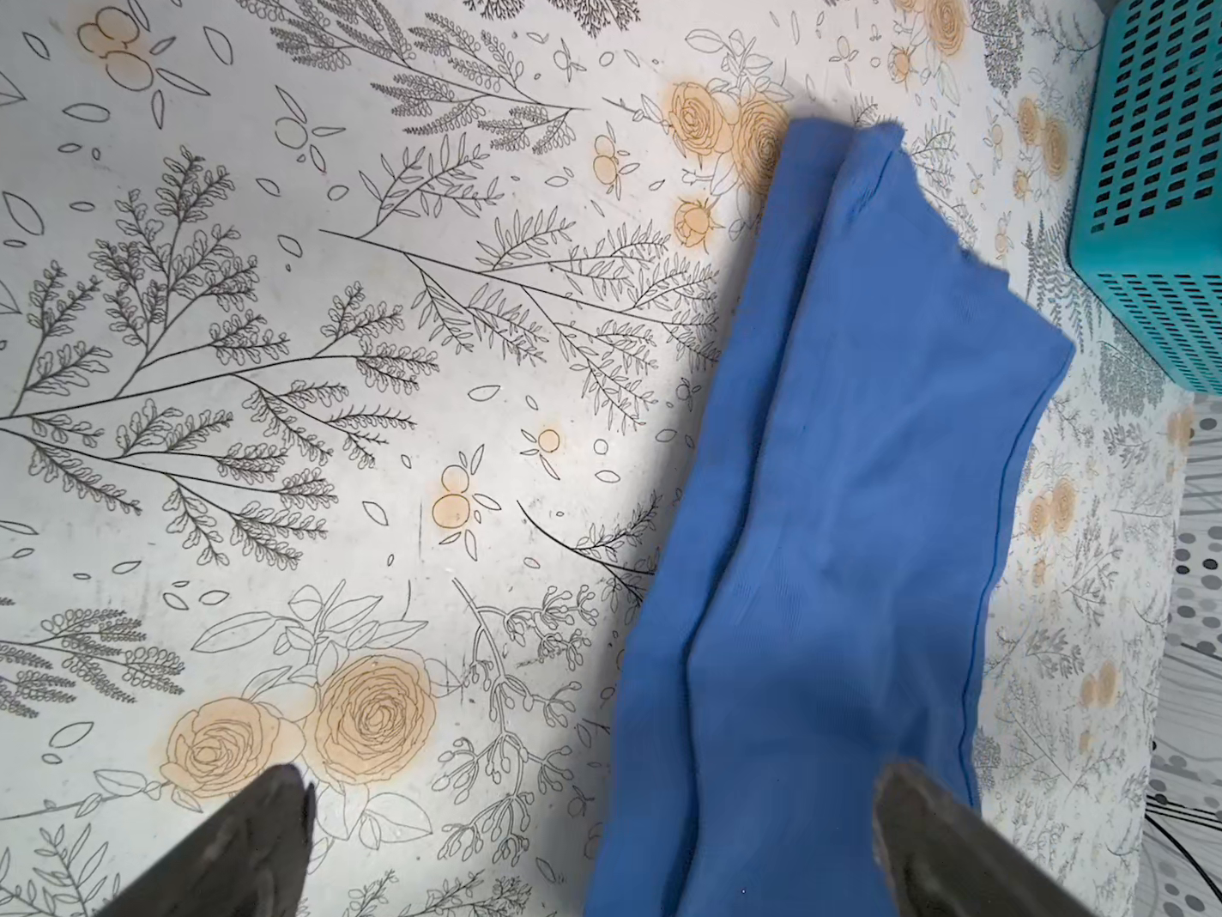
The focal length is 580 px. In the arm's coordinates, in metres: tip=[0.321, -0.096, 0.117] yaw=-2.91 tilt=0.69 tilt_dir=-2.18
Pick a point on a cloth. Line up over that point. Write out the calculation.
Cloth: pixel (829, 652)
Going straight down, the gripper lands at: (406, 614)
Offset right in the picture ≈ 0.185 m
Offset up in the picture ≈ -0.039 m
Picture right, in the arm's axes = (cos(yaw), sin(yaw)) = (cos(-2.91), sin(-2.91)) = (-0.973, -0.230)
Picture up, in the arm's axes = (-sin(yaw), cos(yaw)) = (0.230, -0.973)
Move = offset right * picture right + offset up * picture up = 0.185 * (-0.973, -0.230) + (-0.039) * (0.230, -0.973) = (-0.189, -0.005) m
Target = tip + move = (0.321, -0.096) + (-0.189, -0.005) = (0.132, -0.101) m
Length of the move = sqrt((-0.189)^2 + (-0.005)^2) = 0.189 m
Lined up before the move (within 0.02 m)? 0.189 >= 0.02, so no
